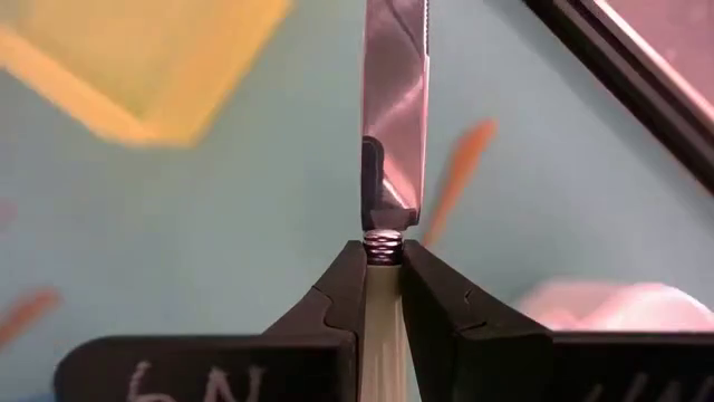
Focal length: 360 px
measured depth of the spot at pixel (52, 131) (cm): 26.1
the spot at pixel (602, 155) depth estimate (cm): 24.7
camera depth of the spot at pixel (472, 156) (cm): 24.9
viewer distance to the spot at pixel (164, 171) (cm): 25.7
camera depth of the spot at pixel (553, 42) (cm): 25.1
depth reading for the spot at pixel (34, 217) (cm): 25.8
